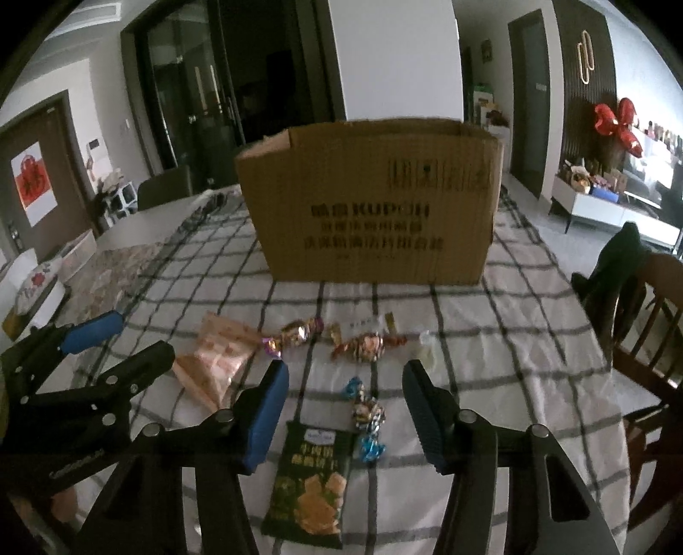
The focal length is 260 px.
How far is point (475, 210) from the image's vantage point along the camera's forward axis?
0.641 ft

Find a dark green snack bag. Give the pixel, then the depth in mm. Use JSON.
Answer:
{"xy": [312, 478], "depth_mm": 135}

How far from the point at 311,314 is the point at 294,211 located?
101 millimetres

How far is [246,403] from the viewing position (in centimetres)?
8.1

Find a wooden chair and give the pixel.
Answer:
(653,325)

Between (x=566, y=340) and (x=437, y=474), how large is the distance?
174 mm

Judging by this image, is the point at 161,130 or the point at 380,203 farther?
the point at 161,130

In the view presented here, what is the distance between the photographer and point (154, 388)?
206mm

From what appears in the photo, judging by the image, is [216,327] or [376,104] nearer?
[216,327]

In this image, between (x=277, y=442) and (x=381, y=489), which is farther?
(x=277, y=442)

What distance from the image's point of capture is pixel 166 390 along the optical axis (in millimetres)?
204

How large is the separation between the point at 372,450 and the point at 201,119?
2.00 m

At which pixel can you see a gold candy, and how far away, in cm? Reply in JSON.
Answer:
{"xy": [297, 333], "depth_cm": 22.4}

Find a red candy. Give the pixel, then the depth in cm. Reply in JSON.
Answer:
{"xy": [365, 346], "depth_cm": 20.3}

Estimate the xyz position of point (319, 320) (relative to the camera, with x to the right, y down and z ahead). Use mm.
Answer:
(-23, 23, 234)

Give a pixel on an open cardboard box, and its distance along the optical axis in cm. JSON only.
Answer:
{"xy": [372, 201], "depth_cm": 21.0}

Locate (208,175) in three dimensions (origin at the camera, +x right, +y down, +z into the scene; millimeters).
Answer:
(-1016, -879, 1615)

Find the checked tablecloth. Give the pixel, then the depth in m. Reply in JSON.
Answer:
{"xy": [512, 342], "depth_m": 0.198}

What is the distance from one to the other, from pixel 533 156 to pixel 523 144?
0.995ft

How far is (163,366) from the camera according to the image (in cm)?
12.2

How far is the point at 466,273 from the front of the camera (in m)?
0.25

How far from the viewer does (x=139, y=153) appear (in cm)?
136.0

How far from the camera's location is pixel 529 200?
2.02 metres
